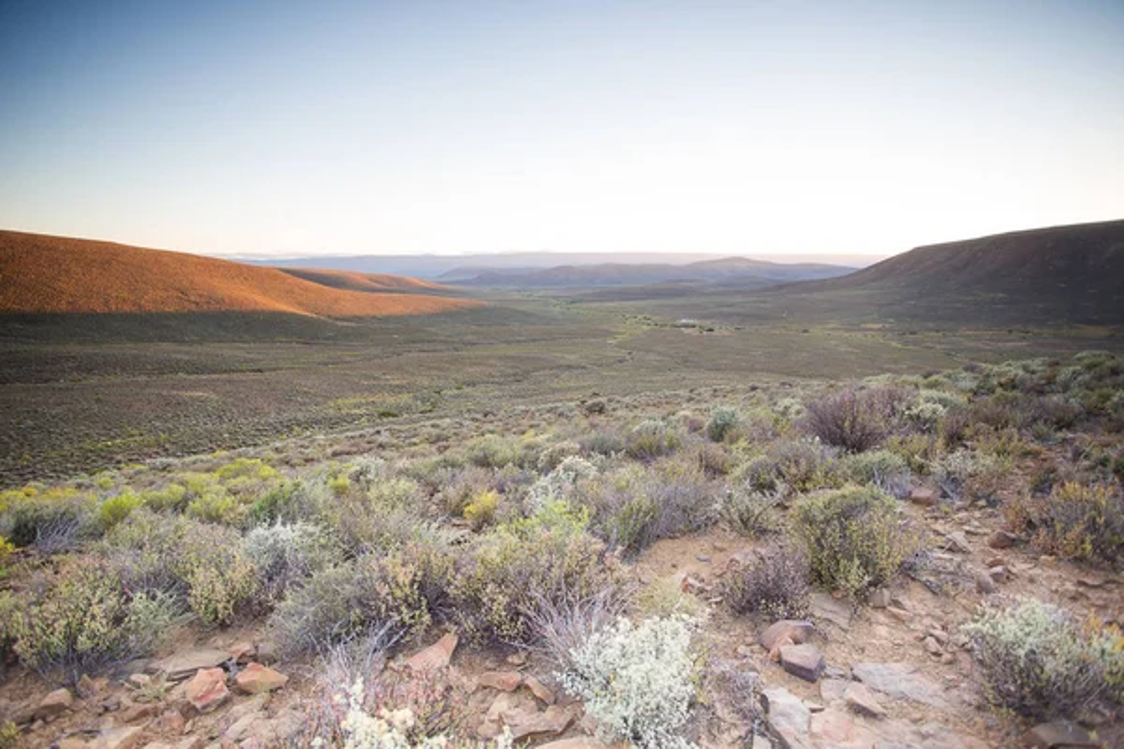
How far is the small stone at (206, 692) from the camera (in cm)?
272.2
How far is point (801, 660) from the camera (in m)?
2.648
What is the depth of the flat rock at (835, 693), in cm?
252.9
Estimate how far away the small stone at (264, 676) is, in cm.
275.4
